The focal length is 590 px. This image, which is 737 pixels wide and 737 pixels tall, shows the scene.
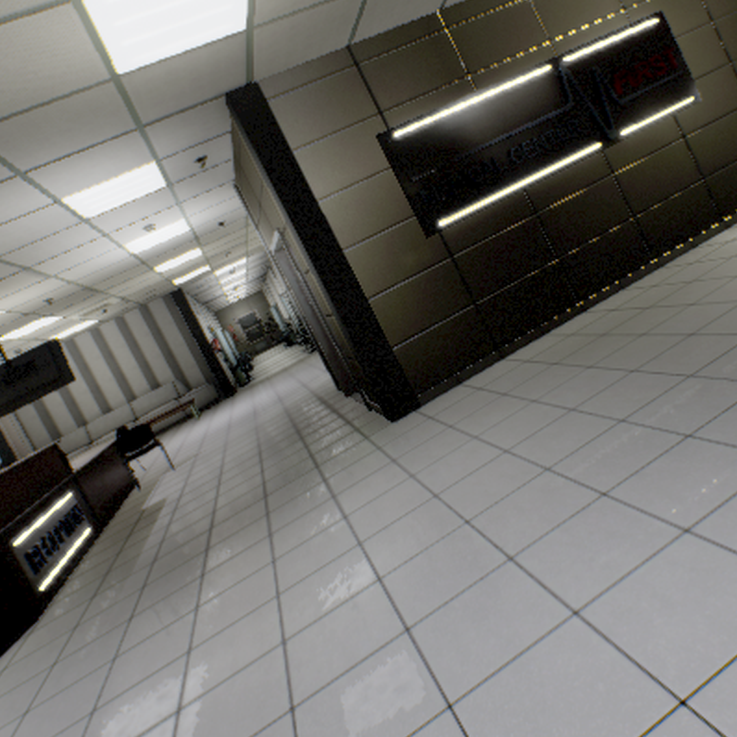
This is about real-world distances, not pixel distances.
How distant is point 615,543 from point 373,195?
3930mm

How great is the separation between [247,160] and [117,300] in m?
8.28

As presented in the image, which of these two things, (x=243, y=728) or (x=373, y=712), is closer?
(x=373, y=712)

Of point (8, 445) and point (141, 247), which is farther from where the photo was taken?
point (8, 445)

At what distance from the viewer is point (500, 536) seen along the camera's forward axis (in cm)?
274

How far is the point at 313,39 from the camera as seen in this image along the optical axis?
4.74 m

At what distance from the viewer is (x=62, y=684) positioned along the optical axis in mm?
3759

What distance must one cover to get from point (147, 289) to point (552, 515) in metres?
13.0

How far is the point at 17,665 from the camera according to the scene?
4471 mm

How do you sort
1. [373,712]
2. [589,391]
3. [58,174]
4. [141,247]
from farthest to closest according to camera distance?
[141,247] → [58,174] → [589,391] → [373,712]

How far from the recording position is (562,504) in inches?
107

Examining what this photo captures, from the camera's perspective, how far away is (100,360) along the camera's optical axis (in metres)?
16.3

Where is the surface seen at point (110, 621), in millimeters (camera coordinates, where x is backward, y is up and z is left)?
(-4360, -1674, 1735)

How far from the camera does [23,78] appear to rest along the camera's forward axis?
3488 millimetres

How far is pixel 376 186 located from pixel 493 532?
3573 millimetres

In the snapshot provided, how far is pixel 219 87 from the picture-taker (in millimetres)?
4846

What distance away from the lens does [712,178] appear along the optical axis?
607 cm

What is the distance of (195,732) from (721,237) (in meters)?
6.14

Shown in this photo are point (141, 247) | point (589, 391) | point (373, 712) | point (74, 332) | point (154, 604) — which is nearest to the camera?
point (373, 712)

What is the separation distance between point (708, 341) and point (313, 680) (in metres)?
2.89

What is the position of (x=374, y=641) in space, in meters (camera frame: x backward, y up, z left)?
(-2.51, -1.06, -0.03)

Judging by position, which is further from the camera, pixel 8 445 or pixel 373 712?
pixel 8 445

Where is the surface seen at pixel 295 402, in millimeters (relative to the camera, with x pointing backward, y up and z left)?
(-9712, -490, 1148)
